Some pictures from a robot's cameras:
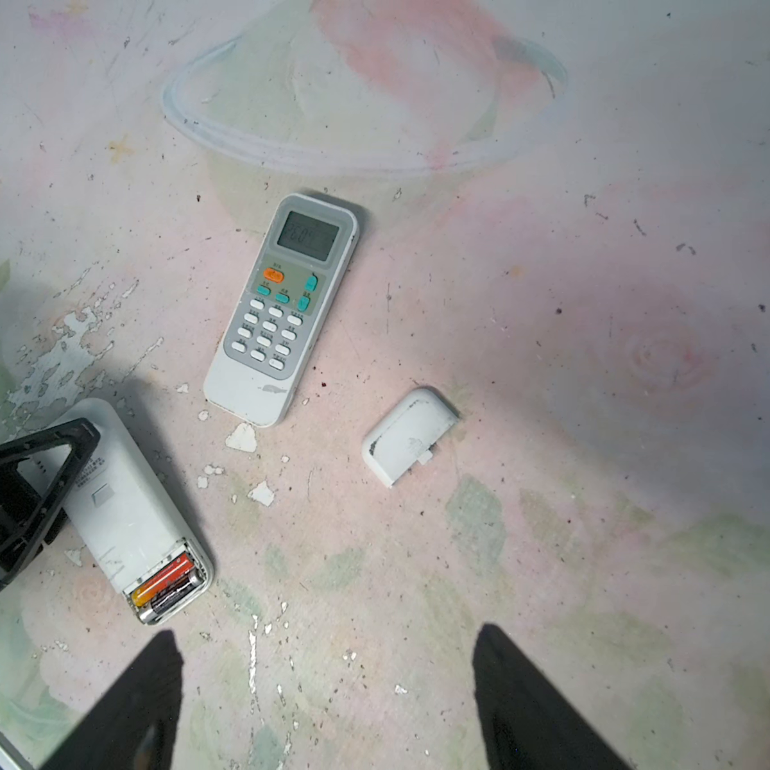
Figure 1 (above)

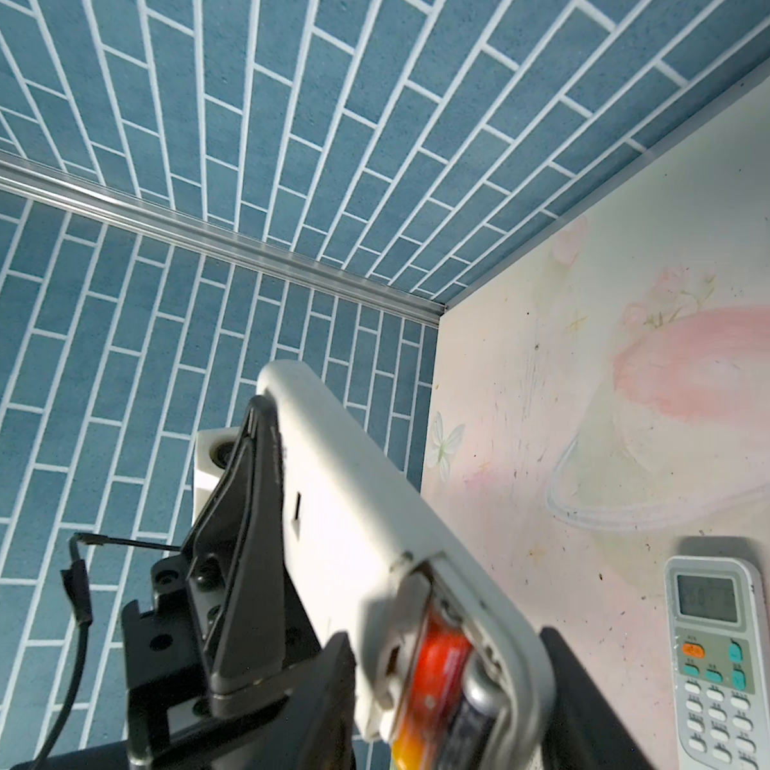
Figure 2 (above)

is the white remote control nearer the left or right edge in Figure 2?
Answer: Right
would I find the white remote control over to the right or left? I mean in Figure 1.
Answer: Left
